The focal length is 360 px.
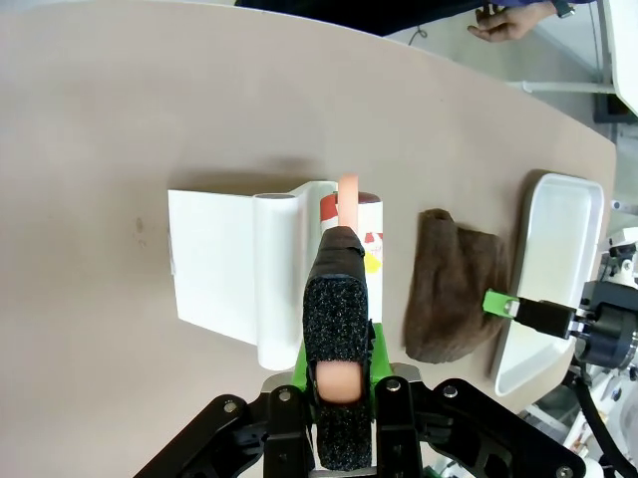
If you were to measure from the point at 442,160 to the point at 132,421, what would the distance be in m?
0.401

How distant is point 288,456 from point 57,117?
25.4 cm

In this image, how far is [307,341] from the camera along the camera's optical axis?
4.22 inches

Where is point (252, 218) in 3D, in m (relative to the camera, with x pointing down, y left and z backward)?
(-0.024, 0.044, -0.213)

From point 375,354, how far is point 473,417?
4.5cm

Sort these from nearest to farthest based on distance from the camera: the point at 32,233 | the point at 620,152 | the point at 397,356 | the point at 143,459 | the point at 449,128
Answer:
the point at 32,233 → the point at 143,459 → the point at 449,128 → the point at 397,356 → the point at 620,152

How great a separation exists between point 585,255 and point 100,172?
2.615ft

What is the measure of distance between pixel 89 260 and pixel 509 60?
2304mm

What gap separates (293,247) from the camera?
202 mm

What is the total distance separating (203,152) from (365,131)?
143 millimetres

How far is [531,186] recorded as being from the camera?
0.438 meters

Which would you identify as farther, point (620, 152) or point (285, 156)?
point (620, 152)

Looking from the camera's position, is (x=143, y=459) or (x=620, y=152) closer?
(x=143, y=459)

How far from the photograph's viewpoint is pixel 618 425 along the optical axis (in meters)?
2.564

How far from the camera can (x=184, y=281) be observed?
10.06 inches

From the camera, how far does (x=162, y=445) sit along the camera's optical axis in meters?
0.293

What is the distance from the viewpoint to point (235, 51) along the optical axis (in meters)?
0.235

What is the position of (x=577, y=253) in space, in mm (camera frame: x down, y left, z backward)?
(-8, -498, -595)

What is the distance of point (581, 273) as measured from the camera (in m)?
0.618

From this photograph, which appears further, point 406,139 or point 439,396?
point 406,139

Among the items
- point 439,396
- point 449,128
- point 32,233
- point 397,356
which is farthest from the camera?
point 397,356

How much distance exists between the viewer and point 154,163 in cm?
23.3

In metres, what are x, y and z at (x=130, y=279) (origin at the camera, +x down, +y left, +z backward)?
(0.017, 0.148, -0.245)
